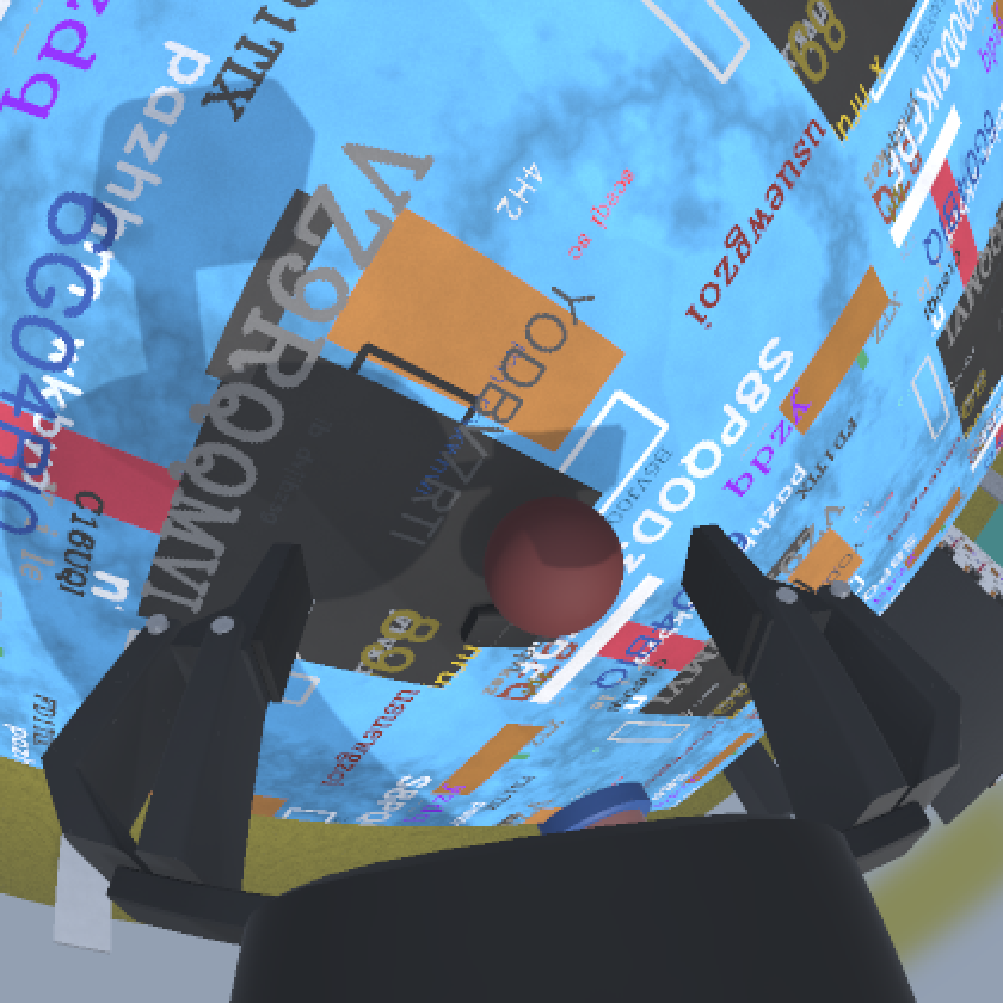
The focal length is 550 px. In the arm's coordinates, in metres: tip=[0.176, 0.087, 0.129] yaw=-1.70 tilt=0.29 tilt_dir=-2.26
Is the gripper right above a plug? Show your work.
Plug: at (495, 631)
Spot straight below the gripper: (454, 475)
Gap right in the picture ≈ 0.011 m
Gap up in the picture ≈ -0.067 m
Picture right, in the arm's axes = (cos(yaw), sin(yaw)) = (cos(-1.70), sin(-1.70)) = (-0.129, -0.992)
Picture up, in the arm's axes = (-sin(yaw), cos(yaw)) = (0.992, -0.129)
Move = gap right × picture right + gap up × picture up = 0.011 × (-0.129, -0.992) + (-0.067) × (0.992, -0.129) = (-0.068, -0.002) m
Target = tip + move = (0.176, 0.087) + (-0.068, -0.002) = (0.108, 0.085) m
Length of the move = √((-0.068)² + (-0.002)²) = 0.068 m
Lined up (within 0.02 m)? 0.068 ≥ 0.02, so no
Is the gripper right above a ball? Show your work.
Ball: at (552, 567)
Spot straight below the gripper: (454, 475)
Gap right in the picture ≈ 0.017 m
Gap up in the picture ≈ -0.011 m
Picture right, in the arm's axes = (cos(yaw), sin(yaw)) = (cos(-1.70), sin(-1.70)) = (-0.129, -0.992)
Picture up, in the arm's axes = (-sin(yaw), cos(yaw)) = (0.992, -0.129)
Move = gap right × picture right + gap up × picture up = 0.017 × (-0.129, -0.992) + (-0.011) × (0.992, -0.129) = (-0.013, -0.015) m
Target = tip + move = (0.176, 0.087) + (-0.013, -0.015) = (0.163, 0.072) m
Length of the move = √((-0.013)² + (-0.015)²) = 0.01985 m
Lined up (within 0.02 m)? 0.01985 < 0.02, so yes
